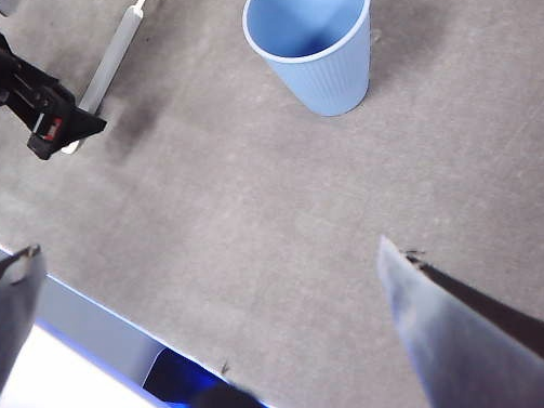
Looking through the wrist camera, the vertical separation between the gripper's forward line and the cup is 4.5 centimetres up.
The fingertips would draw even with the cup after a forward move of 26.3 centimetres.
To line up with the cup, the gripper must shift right.
